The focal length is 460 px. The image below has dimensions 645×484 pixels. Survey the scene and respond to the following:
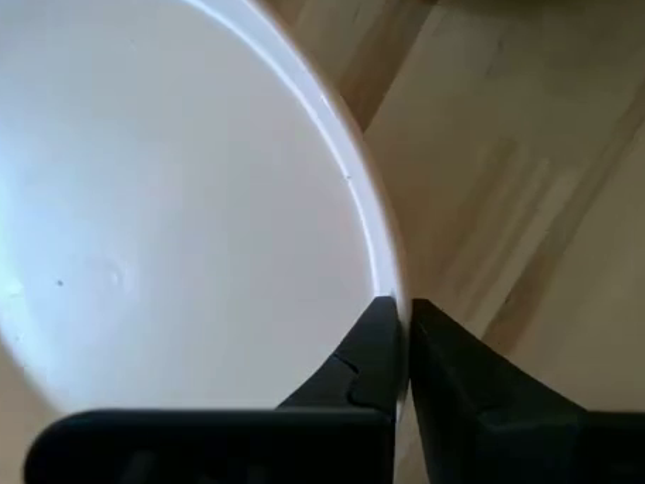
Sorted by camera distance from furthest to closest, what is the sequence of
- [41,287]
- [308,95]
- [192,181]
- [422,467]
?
[422,467]
[41,287]
[192,181]
[308,95]

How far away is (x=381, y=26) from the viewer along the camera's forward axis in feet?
0.573

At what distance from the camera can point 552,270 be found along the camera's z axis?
19.0 cm

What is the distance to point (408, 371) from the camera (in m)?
0.092

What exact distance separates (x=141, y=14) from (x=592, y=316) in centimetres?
20.3

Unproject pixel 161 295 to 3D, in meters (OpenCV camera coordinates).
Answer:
(-0.049, 0.017, 0.147)

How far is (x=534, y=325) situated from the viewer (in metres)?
0.196

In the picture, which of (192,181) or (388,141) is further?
(388,141)

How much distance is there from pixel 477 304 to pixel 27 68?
0.179m

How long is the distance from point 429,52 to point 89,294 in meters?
0.150

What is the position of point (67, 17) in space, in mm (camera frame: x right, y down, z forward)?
(-65, -58, 123)

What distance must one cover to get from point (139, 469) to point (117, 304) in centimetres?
12.7

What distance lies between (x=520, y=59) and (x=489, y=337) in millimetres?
118

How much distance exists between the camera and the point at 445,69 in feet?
0.579

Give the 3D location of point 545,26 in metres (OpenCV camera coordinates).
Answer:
(0.088, -0.085, 0.170)

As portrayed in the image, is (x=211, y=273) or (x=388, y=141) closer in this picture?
(x=211, y=273)

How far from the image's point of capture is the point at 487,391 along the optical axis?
0.202ft

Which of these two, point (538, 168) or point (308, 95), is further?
point (538, 168)

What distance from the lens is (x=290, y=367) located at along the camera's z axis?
0.135 m

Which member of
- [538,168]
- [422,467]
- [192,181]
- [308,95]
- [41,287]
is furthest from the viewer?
[422,467]

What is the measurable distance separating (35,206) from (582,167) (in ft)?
0.661

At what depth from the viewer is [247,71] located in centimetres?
11.2

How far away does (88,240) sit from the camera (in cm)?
15.1
